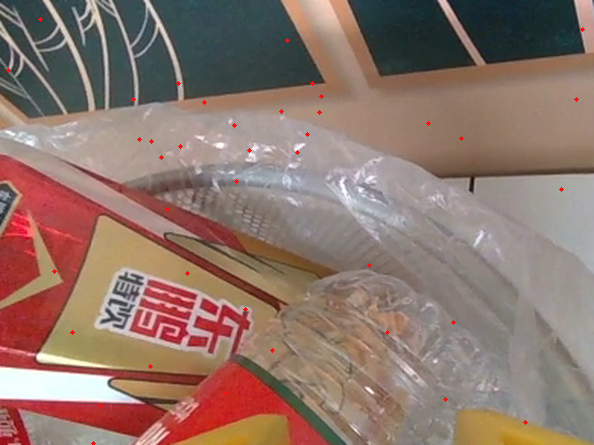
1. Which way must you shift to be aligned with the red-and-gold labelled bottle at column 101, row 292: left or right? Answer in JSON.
{"answer": "left"}
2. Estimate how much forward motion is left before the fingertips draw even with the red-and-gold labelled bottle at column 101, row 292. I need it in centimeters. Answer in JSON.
{"answer_cm": 5.6}
